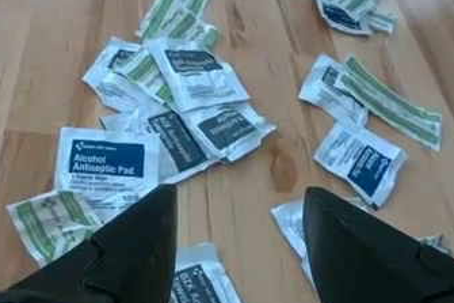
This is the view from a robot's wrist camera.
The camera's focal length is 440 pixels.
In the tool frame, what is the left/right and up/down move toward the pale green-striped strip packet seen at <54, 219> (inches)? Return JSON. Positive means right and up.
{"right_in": -3.0, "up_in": -1.7}
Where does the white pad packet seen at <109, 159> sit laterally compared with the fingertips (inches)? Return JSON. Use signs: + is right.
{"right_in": -2.4}
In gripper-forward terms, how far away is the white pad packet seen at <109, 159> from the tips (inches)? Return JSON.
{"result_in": 4.4}
